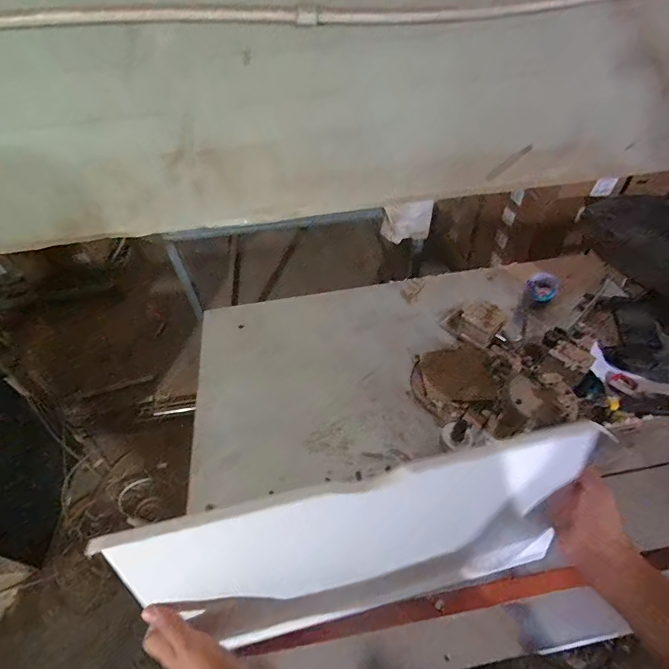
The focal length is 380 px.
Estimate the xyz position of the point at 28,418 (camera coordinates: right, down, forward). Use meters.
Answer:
(-1.091, 0.301, 1.371)

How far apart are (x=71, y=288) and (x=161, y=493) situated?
953 mm

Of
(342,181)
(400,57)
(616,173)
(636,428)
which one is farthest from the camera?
(616,173)

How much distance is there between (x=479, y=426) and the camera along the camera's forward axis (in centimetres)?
80.8

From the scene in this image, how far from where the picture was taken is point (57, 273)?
5.297 ft

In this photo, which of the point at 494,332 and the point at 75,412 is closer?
the point at 494,332

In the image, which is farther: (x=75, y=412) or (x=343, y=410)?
(x=75, y=412)

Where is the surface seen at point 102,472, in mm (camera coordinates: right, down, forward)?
(-954, 565, 1579)

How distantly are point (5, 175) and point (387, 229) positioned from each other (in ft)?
3.91

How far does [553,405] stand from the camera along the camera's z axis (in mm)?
674

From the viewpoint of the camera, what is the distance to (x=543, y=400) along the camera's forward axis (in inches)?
26.94

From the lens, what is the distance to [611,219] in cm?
149.1

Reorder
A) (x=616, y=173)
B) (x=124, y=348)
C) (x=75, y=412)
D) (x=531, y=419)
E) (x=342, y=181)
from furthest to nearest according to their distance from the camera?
(x=124, y=348), (x=75, y=412), (x=616, y=173), (x=342, y=181), (x=531, y=419)

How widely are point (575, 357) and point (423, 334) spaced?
1.162 ft

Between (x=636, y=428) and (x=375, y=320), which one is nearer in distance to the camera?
(x=636, y=428)

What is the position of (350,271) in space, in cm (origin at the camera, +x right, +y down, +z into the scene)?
(7.8, -31.4, 190.8)

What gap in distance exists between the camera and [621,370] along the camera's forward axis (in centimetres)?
86.3

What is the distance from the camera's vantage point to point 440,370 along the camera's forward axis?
34.46 inches

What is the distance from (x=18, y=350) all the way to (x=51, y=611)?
0.96 metres

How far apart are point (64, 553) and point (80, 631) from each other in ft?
0.88

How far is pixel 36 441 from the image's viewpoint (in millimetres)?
1427

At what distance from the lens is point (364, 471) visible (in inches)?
28.83

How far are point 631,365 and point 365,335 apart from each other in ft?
2.10
